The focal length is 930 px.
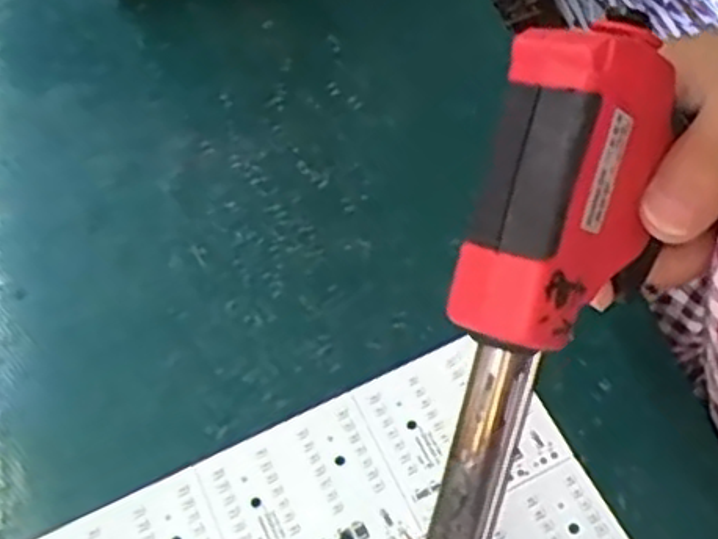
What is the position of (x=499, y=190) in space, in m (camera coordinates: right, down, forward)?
(0.036, -0.020, 0.235)

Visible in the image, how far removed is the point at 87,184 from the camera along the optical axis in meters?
0.411

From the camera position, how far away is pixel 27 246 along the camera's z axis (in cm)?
39.2

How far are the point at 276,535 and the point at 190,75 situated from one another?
22.0 cm

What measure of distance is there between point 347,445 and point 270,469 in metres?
0.026

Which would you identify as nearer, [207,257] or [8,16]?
[207,257]

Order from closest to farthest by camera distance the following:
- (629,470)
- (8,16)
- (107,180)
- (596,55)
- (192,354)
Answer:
(596,55) → (629,470) → (192,354) → (107,180) → (8,16)

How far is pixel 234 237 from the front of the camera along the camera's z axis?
38.3cm

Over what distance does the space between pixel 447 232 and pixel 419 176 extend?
3.5 centimetres

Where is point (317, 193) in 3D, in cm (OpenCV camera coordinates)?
(-1.7, -3.2, 39.3)

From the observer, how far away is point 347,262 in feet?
1.214

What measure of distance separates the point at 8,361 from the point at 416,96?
19.9cm

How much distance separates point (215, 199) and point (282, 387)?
0.310ft

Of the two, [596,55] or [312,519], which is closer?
[596,55]

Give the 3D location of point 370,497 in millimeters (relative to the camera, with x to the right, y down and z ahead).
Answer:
(4, 75, 312)

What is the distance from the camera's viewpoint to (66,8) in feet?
1.536

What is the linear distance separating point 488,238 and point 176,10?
0.280m

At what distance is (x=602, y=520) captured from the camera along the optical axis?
29.9 cm

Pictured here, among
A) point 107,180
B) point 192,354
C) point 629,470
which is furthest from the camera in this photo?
point 107,180

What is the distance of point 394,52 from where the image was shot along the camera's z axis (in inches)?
17.25

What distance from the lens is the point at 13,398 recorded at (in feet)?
1.151

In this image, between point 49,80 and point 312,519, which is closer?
point 312,519

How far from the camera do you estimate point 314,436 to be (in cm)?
32.5
